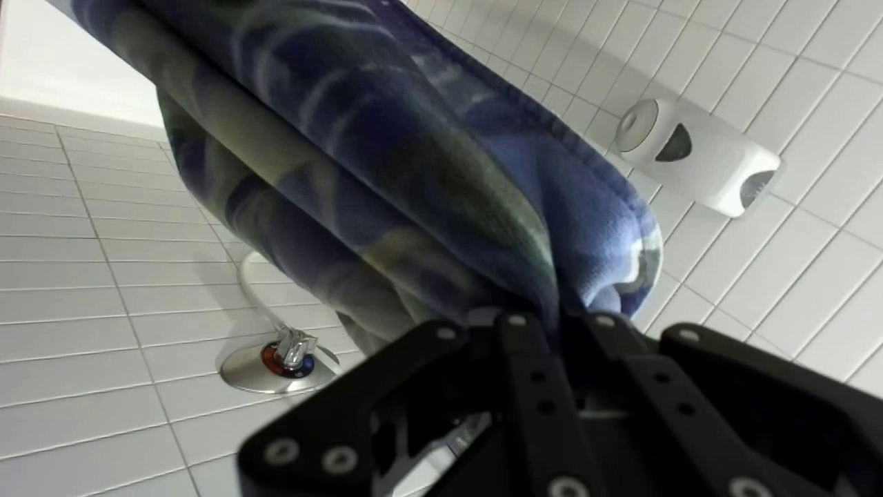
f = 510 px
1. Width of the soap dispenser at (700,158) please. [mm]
142 mm
